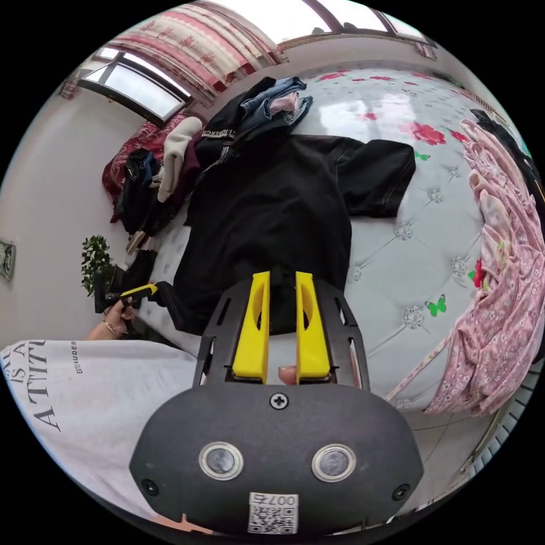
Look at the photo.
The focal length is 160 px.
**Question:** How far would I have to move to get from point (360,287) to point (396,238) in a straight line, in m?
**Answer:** About 0.108m.

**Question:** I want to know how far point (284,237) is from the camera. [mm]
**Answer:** About 311mm.

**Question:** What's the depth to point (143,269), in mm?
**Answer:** About 714mm.

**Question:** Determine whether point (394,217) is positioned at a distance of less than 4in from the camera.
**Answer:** No.

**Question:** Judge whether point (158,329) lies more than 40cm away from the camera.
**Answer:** Yes.

